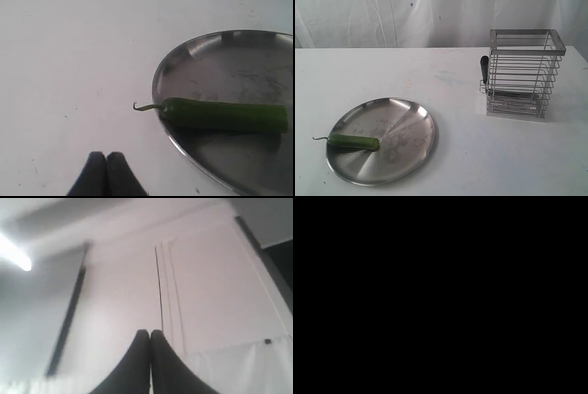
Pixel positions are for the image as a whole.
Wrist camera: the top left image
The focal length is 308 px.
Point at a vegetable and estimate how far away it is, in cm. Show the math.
Pixel: (222, 115)
Edge pixels: (209, 129), (212, 101)
Size in pixels = √((212 − 209)² + (129 − 101)²) = 28 px
Physical size ≈ 2.6 cm
Distance from the camera = focal length × physical size / size in pixels = 308 × 2.6 / 28 = 28.6 cm
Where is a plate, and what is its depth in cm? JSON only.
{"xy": [229, 56], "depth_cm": 38.9}
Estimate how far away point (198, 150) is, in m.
0.276
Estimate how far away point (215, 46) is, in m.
0.401
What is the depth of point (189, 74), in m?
0.361
